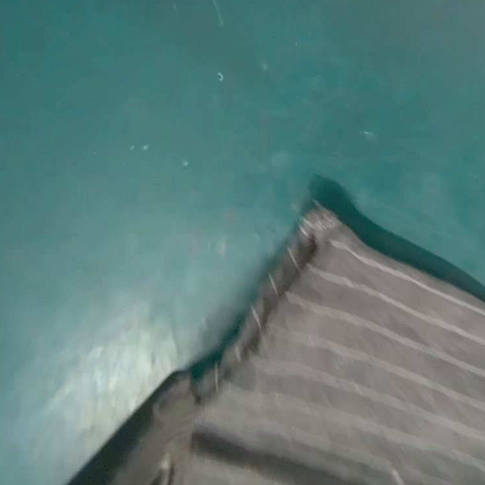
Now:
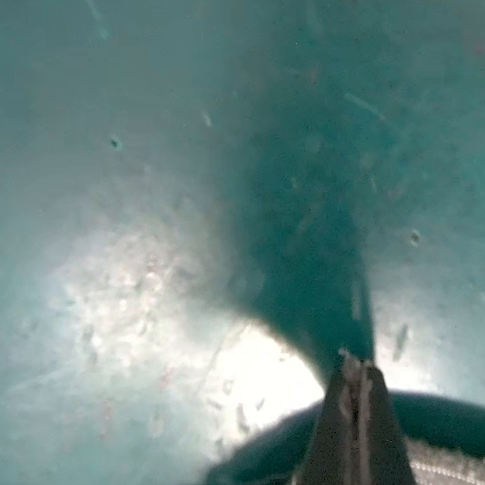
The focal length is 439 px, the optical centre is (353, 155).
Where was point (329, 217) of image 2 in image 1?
[334, 131]
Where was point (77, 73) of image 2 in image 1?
[214, 48]
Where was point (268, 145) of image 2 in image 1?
[304, 89]
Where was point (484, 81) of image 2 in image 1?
[414, 60]
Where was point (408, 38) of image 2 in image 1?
[375, 37]
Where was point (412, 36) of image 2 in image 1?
[377, 36]
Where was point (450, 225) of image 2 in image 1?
[400, 140]
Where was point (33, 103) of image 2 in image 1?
[190, 62]
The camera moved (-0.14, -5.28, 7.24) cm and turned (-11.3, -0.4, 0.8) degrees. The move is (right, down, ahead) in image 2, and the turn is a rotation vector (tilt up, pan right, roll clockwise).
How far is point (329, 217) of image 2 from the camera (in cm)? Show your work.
In image 1: (334, 131)
Lens distortion: small
Without the rotation = (334, 131) rotated by (11.3, 0.4, -0.8) degrees = (336, 42)
Shift in y = 42 − 217 = -175 px
Pixels from centre = 42 − 155 = -113 px
Depth = (focal length × move down − pixels from centre × move ahead) ÷ shift = (439 × (-5.28) − (-113) × 7.24) ÷ (-175) = (-2317.92 − (-818.12)) ÷ (-175) = -1499.8 ÷ (-175) = 8.6 cm
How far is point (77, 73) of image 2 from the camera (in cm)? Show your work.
In image 1: (214, 48)
Lens distortion: small, but non-square pixels can throw off triangulation
Estimated depth ≈ 7.8 cm
